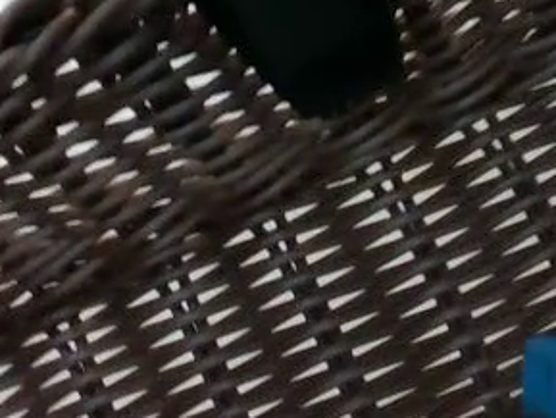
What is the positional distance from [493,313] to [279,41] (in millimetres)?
96

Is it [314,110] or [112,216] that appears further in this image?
[112,216]

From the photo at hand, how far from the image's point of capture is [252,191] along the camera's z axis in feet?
0.885

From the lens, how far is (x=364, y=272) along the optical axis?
265 millimetres

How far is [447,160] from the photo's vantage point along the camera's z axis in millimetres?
268

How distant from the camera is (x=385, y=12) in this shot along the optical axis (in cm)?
19.5

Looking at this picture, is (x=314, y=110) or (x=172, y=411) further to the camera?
(x=172, y=411)

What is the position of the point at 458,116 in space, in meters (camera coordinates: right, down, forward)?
(0.042, -0.021, 0.268)

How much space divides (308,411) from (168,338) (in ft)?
0.123

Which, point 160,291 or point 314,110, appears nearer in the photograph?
point 314,110

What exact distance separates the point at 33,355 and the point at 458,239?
101 millimetres

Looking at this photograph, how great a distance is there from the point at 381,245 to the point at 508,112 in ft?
0.140

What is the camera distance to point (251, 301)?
0.268 metres

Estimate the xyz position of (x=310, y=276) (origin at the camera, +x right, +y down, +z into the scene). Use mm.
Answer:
(7, 15, 267)

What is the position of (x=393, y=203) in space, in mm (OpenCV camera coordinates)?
(27, -1, 269)

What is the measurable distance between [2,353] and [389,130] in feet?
0.338

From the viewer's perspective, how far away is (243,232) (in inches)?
10.82

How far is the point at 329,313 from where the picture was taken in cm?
26.3

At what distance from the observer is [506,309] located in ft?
0.835

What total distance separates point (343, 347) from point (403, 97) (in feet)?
0.189

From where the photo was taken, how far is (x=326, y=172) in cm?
27.1
